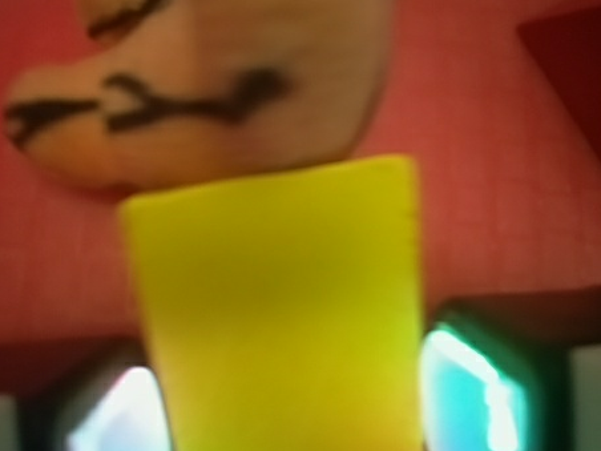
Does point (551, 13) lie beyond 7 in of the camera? nope
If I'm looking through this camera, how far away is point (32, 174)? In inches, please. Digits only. 2.6
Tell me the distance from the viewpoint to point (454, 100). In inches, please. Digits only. 3.0
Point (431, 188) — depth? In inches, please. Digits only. 3.0
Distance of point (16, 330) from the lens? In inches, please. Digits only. 2.6
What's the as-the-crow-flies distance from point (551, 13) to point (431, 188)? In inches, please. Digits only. 1.6
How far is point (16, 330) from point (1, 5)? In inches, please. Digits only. 2.1
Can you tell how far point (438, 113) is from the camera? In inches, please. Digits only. 3.0
